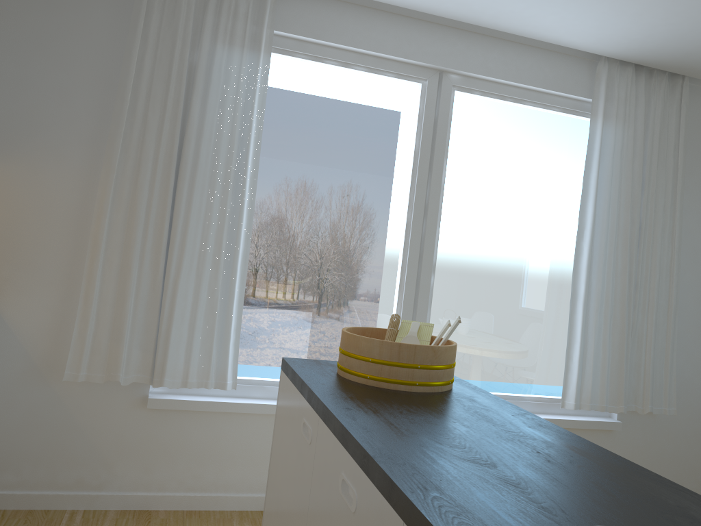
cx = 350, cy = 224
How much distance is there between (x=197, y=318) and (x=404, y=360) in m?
1.44

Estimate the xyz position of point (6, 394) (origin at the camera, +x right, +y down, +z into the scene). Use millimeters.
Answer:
(-1585, 780, 2791)

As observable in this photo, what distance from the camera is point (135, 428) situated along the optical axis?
2.94 m

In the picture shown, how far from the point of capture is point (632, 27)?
318 cm

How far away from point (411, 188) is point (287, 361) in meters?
1.65

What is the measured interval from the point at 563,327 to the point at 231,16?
2.62 metres

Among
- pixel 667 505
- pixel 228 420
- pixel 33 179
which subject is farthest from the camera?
pixel 228 420

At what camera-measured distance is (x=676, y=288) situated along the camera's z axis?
374 cm

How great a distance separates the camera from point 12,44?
2838 mm

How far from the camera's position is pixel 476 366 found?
11.6 feet

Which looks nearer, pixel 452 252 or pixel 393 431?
pixel 393 431

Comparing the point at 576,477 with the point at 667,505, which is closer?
the point at 667,505

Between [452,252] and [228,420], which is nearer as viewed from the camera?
[228,420]

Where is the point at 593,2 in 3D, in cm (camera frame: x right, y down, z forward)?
(119, -109, 296)

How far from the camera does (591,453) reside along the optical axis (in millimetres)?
1339

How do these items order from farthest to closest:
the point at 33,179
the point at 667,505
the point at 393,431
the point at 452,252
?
the point at 452,252 → the point at 33,179 → the point at 393,431 → the point at 667,505

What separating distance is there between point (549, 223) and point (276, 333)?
1.77 meters

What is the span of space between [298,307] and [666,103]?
2.61 meters

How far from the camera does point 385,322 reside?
3.40 meters

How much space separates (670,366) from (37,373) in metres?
3.53

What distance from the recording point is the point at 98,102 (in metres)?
2.93

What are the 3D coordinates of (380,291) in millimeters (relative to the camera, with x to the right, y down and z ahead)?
(167, 373, 3393)

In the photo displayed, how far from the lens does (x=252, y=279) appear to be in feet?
10.5
